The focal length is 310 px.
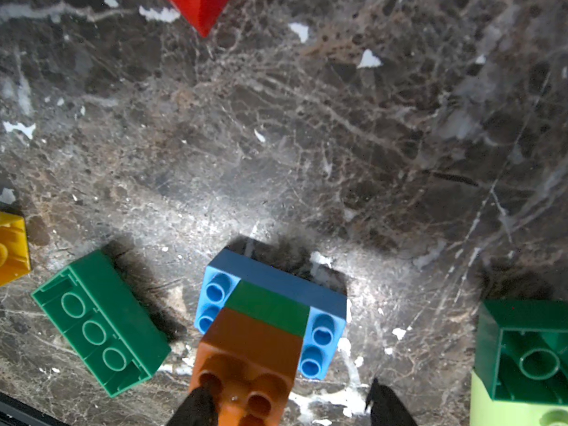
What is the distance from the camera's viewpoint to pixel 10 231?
167 mm

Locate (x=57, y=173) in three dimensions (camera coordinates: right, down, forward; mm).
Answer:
(-115, -18, 160)

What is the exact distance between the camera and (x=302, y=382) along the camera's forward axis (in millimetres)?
164

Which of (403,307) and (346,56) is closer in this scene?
(346,56)

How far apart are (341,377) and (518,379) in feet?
0.25

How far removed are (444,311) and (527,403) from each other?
41 millimetres

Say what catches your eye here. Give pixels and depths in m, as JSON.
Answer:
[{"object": "orange brick", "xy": [247, 358], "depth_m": 0.096}, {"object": "green square brick", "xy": [537, 353], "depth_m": 0.120}]

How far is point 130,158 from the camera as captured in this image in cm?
14.9

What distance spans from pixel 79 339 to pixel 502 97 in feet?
0.70

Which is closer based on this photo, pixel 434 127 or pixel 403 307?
pixel 434 127

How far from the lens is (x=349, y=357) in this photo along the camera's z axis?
0.507ft

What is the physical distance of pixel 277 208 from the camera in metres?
0.14

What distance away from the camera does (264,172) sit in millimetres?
138

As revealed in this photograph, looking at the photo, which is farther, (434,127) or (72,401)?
(72,401)

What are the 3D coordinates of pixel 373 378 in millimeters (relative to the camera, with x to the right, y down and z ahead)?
(45, 78, 155)

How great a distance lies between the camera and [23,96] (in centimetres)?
15.2

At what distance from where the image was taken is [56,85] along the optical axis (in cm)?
14.7

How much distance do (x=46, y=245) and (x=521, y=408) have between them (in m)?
0.24
